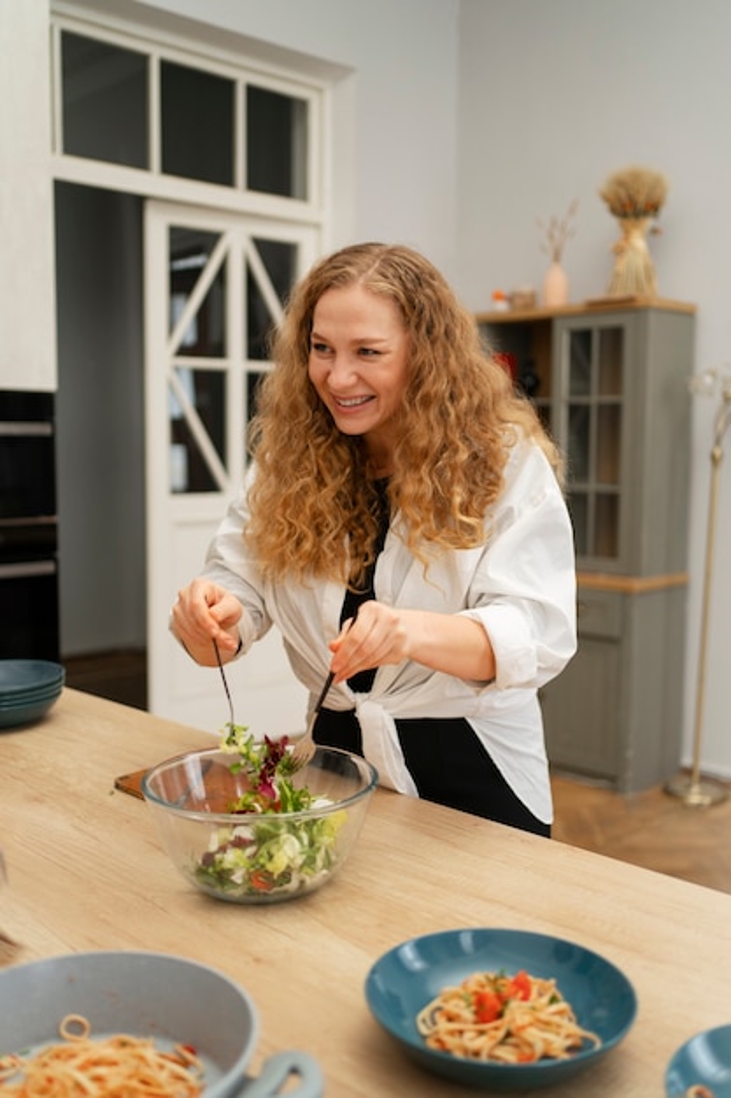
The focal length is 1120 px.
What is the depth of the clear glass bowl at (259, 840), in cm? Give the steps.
Endpoints: (143, 792), (375, 789)
Physical size ≈ 26.5 cm
Size in pixels = √((375 − 143)² + (792 − 789)²) = 232 px
Distance from the camera = focal length × physical size ÷ size in pixels = 1120 × 26.5 ÷ 232 = 127.9 cm
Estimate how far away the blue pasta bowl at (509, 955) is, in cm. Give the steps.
Endpoints: (364, 984), (630, 1028)
Physical size ≈ 25.1 cm
Size in pixels = √((630 − 364)² + (1028 − 984)²) = 270 px
Distance from the camera = focal length × physical size ÷ size in pixels = 1120 × 25.1 ÷ 270 = 104.1 cm
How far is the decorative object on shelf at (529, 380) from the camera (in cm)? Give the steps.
Endpoints: (523, 360), (533, 397)
Physical size ≈ 17.3 cm
Size in pixels = √((533 − 523)² + (397 − 360)²) = 38 px
Distance from the camera = focal length × physical size ÷ size in pixels = 1120 × 17.3 ÷ 38 = 509.9 cm
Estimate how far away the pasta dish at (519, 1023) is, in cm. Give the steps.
Endpoints: (423, 1041), (597, 1036)
Physical size ≈ 15.1 cm
Size in pixels = √((597 − 423)² + (1041 − 1036)²) = 174 px
Distance from the camera = focal length × physical size ÷ size in pixels = 1120 × 15.1 ÷ 174 = 97.2 cm
